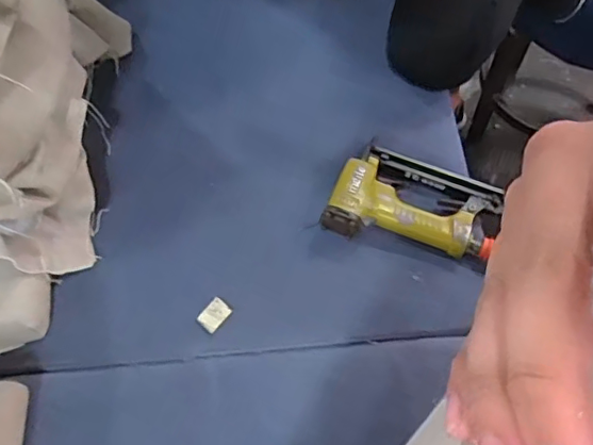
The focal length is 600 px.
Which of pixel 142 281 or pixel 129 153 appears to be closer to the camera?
pixel 142 281

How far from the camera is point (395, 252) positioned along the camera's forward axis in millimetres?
714

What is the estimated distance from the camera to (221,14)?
88.6cm

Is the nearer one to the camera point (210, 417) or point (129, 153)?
point (210, 417)

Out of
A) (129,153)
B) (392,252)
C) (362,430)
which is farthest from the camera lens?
(129,153)

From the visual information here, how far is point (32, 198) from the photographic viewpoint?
2.105 feet

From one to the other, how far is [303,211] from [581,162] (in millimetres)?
591

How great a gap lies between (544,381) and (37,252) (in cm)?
65.7

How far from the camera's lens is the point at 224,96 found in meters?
0.855

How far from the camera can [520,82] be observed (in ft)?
5.772

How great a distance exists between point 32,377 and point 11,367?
0.028 metres

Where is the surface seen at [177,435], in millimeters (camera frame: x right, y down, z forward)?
(-130, 233, 649)

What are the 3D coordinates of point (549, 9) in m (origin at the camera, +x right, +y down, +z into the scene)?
(0.468, -0.394, 1.099)

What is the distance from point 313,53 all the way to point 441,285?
39.4cm

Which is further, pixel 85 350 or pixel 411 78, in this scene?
pixel 411 78

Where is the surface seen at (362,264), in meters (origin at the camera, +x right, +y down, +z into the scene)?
(0.079, 0.050, 0.710)

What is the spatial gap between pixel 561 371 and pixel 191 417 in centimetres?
58.3

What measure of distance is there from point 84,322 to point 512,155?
1.272 m

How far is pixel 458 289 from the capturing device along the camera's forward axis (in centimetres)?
69.6

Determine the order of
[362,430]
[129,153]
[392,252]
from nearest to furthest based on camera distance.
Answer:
[362,430]
[392,252]
[129,153]

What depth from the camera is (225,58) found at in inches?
34.42

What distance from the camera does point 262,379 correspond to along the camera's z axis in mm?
675

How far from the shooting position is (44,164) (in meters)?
0.660
